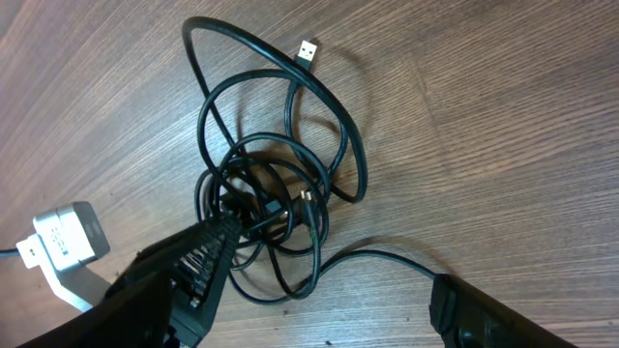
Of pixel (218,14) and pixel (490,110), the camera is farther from pixel (218,14).
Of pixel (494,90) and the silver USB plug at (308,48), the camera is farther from the silver USB plug at (308,48).
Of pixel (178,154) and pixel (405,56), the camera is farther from pixel (178,154).
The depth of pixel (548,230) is 0.21m.
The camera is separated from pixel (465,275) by 0.24m.
